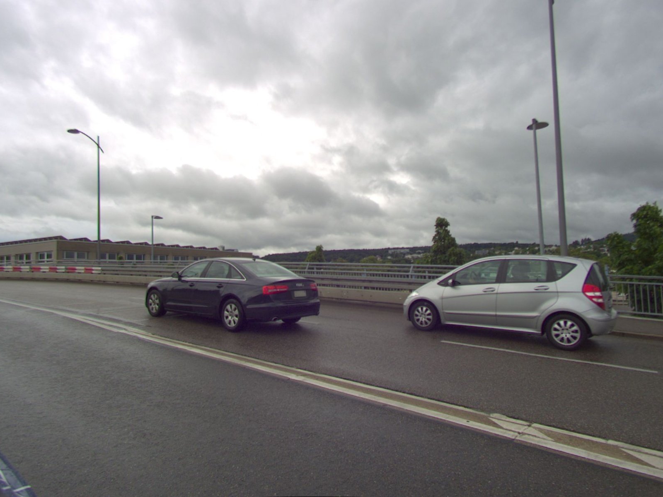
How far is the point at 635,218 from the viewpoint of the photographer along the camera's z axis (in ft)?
37.5

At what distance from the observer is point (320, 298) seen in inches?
285

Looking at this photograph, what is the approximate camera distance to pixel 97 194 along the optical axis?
2450 cm

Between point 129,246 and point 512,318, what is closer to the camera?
point 512,318

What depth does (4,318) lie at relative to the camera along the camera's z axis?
9795mm

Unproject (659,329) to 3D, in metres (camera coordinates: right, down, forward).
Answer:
(4.89, 1.18, 6.38)

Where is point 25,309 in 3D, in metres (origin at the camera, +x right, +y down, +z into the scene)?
(-8.86, 1.71, 11.61)

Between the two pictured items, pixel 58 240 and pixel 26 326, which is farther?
pixel 58 240

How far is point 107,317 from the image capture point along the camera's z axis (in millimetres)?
9824

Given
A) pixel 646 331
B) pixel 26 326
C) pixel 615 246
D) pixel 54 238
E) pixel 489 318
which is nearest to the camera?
pixel 646 331

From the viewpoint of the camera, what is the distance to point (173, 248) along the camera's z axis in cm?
7713

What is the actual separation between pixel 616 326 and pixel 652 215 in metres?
6.28

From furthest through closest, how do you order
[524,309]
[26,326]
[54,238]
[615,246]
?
[54,238], [615,246], [26,326], [524,309]

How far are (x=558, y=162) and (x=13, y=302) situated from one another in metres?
16.6

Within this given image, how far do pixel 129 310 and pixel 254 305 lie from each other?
549cm

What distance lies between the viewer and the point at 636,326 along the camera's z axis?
6.41 meters

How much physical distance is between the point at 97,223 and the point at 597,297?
25441 millimetres

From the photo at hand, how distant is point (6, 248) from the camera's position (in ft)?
196

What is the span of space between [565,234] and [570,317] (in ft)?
11.3

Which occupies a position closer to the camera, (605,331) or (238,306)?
(605,331)

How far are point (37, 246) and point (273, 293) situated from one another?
6409cm

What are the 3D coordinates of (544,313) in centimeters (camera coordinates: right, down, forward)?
(362, 108, 721)

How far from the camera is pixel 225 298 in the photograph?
817cm
